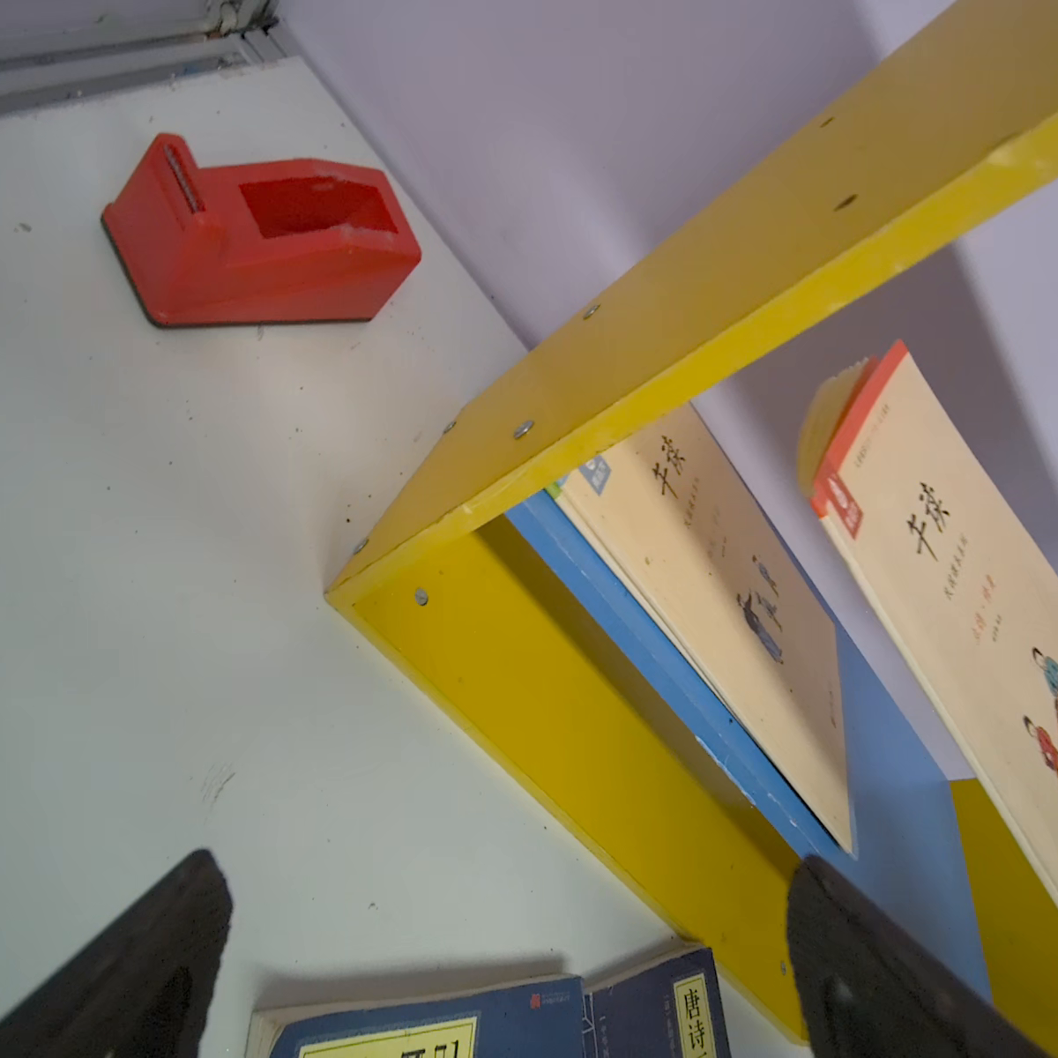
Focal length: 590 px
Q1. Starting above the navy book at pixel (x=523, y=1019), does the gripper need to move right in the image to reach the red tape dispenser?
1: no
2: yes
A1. 1

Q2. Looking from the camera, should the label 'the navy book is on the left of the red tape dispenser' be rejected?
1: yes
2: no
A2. 1

